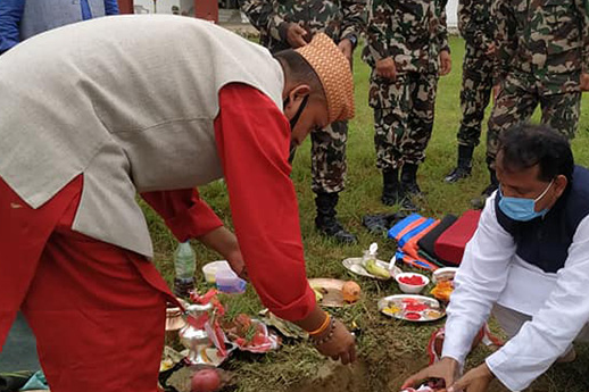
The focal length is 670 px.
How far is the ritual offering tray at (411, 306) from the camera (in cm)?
334.4
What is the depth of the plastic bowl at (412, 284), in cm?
354.7
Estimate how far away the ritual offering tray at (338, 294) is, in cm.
341.6
